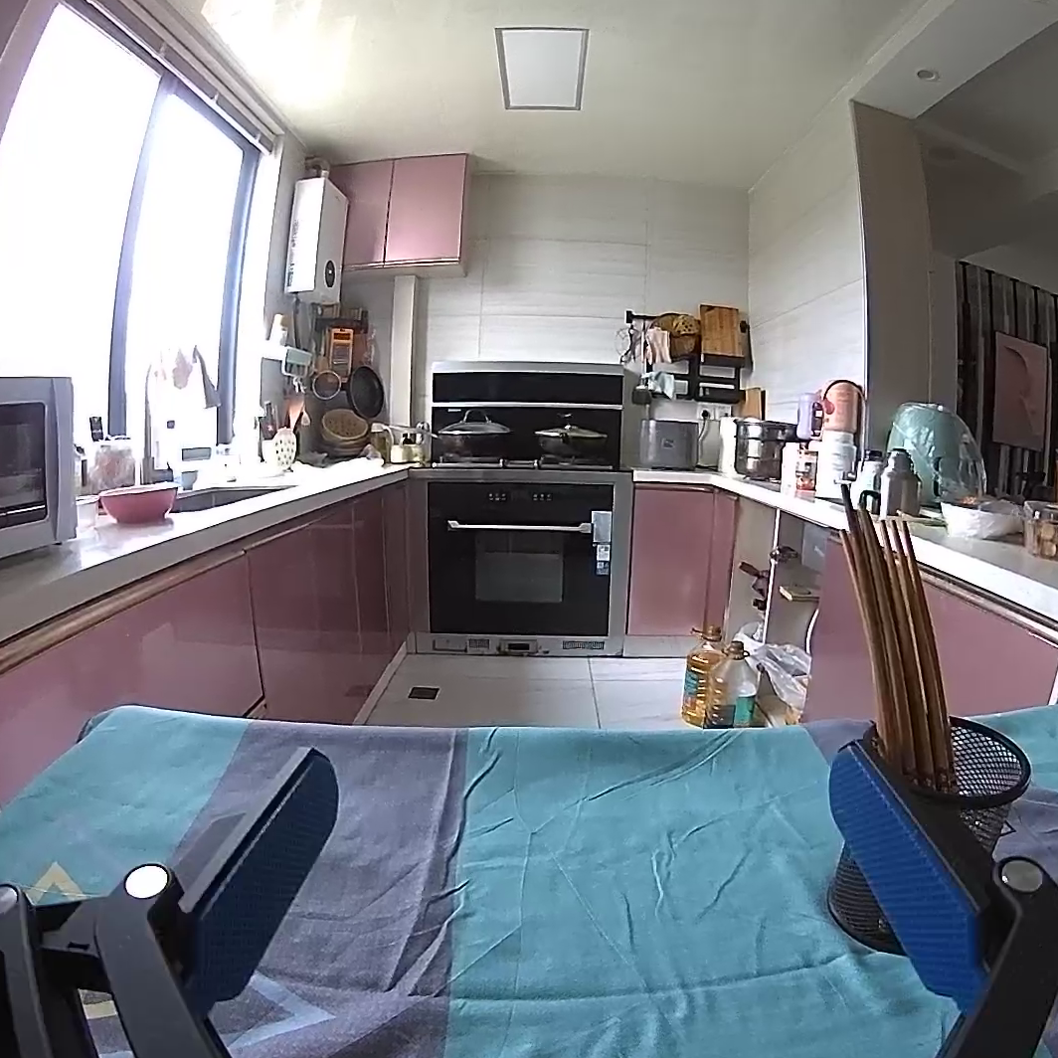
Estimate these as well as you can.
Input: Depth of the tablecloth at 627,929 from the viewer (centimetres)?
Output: 26.5 centimetres
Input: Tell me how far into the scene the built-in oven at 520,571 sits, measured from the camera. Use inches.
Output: 98.9 inches
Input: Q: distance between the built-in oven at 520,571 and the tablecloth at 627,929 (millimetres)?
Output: 2273 millimetres
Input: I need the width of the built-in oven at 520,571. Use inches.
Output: 34.2 inches
